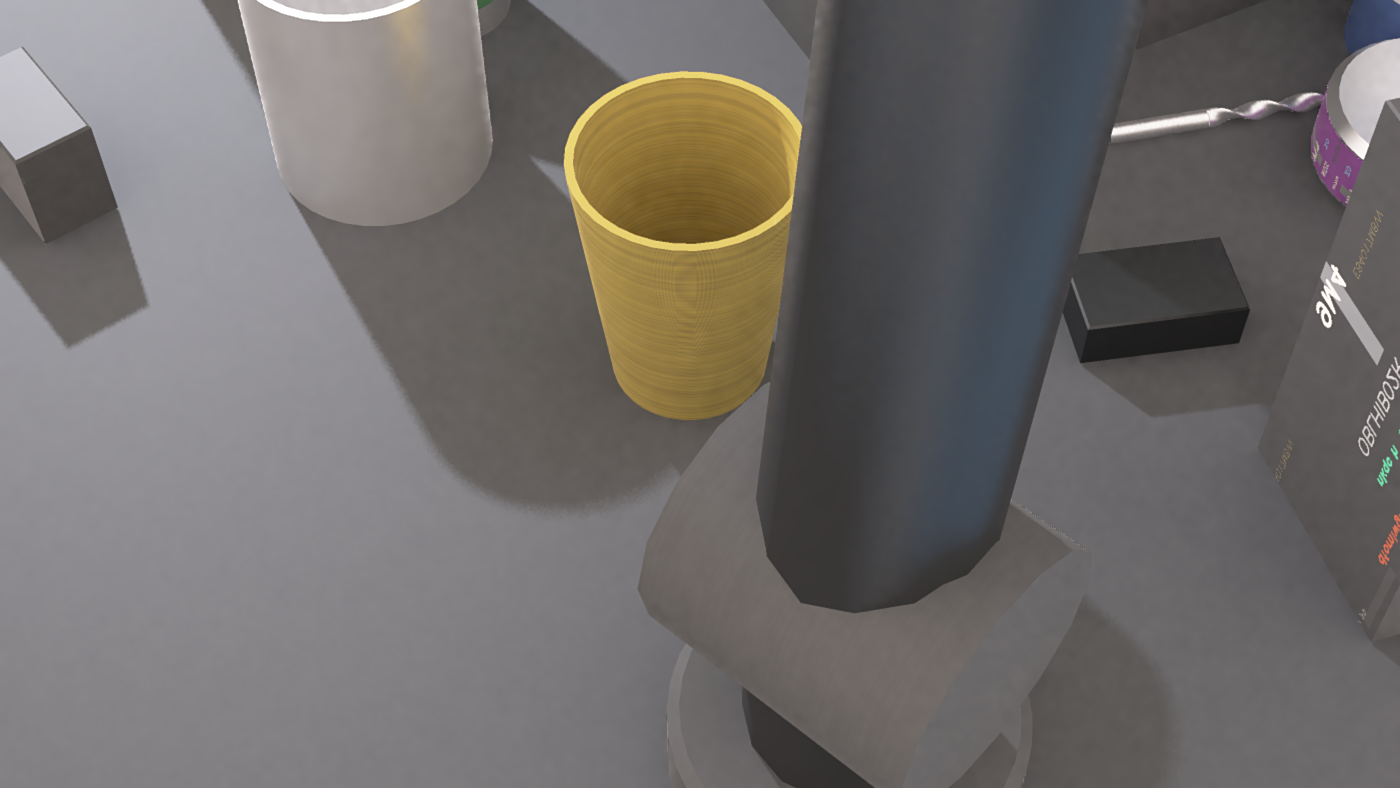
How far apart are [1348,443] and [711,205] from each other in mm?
237

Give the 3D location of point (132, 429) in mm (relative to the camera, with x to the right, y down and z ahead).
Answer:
(-207, 13, 744)

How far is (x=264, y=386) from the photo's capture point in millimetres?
756

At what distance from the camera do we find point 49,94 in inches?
30.84

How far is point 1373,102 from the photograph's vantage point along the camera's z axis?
796 mm

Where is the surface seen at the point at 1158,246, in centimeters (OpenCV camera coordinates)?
(17.3, -5.6, 76.9)

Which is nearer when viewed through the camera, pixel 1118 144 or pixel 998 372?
pixel 998 372

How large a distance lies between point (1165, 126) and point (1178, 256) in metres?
0.085

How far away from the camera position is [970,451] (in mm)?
486

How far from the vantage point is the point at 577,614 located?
2.283ft

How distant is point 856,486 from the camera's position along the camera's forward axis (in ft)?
1.628

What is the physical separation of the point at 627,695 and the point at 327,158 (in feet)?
0.805

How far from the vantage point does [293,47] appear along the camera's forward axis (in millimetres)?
734

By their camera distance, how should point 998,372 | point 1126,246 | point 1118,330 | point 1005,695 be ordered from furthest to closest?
1. point 1126,246
2. point 1118,330
3. point 1005,695
4. point 998,372

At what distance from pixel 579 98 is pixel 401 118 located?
0.107m

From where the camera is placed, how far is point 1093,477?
0.730 metres

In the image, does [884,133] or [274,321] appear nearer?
[884,133]
